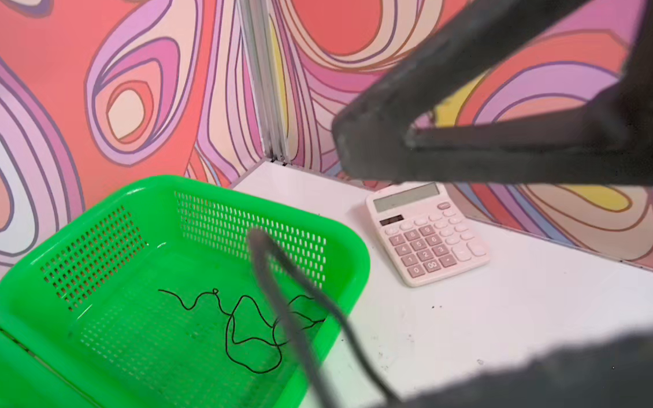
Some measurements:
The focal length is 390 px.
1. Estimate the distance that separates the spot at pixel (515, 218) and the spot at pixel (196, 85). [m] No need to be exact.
Close to 0.53 meters.
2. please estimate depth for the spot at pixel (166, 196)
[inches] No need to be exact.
It's 21 inches away.
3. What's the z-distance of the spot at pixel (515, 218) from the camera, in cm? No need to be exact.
62 centimeters, roughly.
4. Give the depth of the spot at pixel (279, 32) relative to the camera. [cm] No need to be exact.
Maybe 67 centimeters.
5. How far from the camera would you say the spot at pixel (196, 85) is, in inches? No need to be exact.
24 inches.
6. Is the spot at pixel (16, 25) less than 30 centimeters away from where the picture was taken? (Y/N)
N
